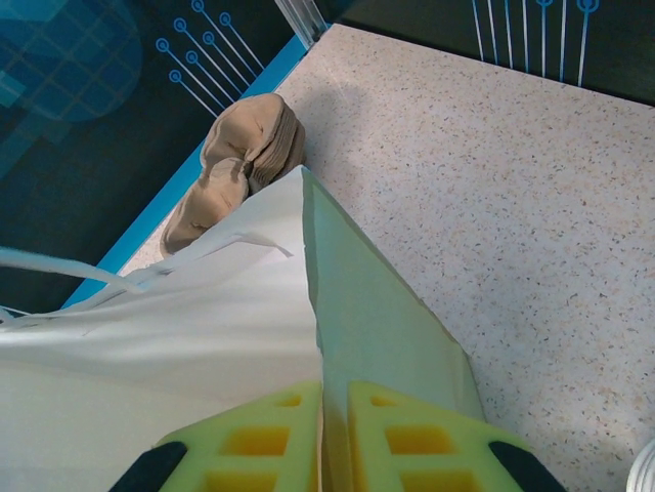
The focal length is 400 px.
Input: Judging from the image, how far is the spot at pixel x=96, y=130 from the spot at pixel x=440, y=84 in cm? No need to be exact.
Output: 46 cm
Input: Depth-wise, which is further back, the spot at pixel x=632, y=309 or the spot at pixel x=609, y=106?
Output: the spot at pixel x=609, y=106
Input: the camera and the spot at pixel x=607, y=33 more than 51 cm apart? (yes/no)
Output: no
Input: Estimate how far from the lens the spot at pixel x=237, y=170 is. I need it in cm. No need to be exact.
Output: 41 cm
